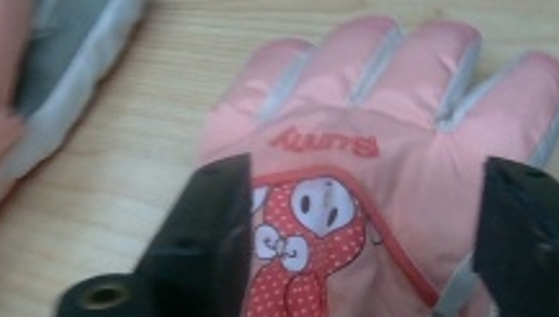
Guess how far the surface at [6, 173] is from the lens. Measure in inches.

7.7 inches

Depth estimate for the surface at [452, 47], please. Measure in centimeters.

18.0 centimeters

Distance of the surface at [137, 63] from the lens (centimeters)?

24.0 centimeters

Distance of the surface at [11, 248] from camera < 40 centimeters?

yes

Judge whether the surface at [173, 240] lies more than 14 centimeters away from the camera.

no

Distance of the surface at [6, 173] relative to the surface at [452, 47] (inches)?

6.1 inches

